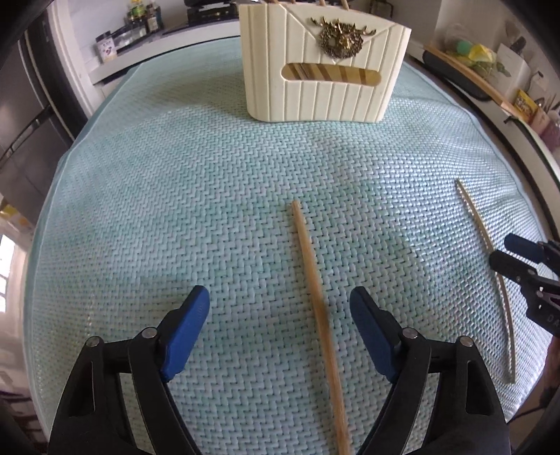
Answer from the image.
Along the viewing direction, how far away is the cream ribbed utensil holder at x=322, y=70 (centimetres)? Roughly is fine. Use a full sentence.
The estimated depth of the cream ribbed utensil holder at x=322, y=70 from the camera is 15 cm.
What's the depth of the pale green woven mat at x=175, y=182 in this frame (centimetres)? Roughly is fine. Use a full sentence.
The pale green woven mat at x=175, y=182 is at a depth of 17 cm.
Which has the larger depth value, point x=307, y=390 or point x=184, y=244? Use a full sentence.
From the camera's viewpoint, the farther of point x=307, y=390 and point x=184, y=244 is point x=184, y=244.
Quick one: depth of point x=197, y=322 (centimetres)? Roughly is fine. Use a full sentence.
Point x=197, y=322 lies at roughly 9 cm from the camera.
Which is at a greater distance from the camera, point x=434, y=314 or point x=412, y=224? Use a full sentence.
Between point x=434, y=314 and point x=412, y=224, the one lying at greater depth is point x=412, y=224.
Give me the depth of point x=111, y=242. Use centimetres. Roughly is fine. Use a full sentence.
From the lens, point x=111, y=242 is about 14 cm away.
